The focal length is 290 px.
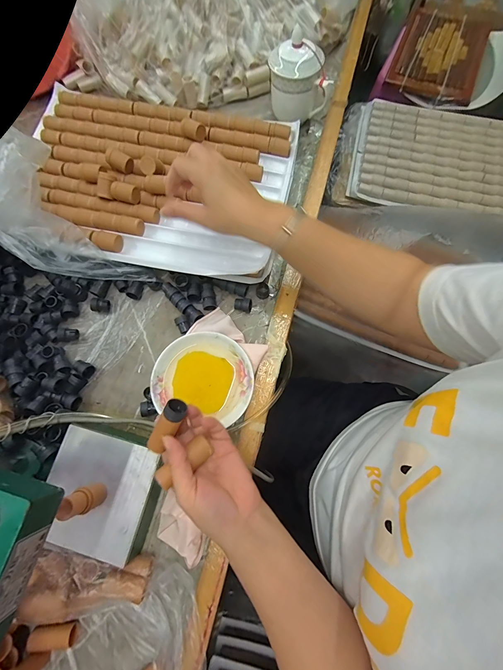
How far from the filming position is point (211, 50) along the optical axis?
517 mm

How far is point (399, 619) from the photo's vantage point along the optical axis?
0.608 ft

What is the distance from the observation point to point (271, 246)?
1.069 feet

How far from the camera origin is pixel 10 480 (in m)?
0.19

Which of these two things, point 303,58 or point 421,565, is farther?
point 303,58

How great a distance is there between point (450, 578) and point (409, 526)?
36mm

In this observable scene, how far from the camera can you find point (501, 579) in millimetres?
155

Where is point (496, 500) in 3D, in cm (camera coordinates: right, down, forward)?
(14.7, 9.9, 17.3)

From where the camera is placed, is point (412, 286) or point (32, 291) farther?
point (32, 291)

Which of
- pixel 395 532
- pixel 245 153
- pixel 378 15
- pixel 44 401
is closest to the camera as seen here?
pixel 395 532

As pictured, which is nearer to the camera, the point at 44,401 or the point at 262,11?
the point at 44,401

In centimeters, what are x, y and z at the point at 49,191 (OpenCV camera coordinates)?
(-30.9, -21.9, 44.2)

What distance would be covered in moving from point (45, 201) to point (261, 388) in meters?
0.43

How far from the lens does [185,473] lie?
26.1 cm

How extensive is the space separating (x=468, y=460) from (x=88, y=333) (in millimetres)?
471

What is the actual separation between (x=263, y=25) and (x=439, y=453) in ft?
2.37

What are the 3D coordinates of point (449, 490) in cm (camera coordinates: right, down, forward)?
(13.6, 10.7, 19.8)

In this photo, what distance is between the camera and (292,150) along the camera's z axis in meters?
0.48

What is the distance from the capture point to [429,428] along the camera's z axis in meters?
0.23

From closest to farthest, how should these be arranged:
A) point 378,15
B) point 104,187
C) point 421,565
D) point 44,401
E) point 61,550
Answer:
1. point 421,565
2. point 61,550
3. point 44,401
4. point 104,187
5. point 378,15

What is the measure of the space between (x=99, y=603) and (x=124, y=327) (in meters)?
0.33

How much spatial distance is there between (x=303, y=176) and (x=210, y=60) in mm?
270

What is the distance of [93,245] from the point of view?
0.40 meters
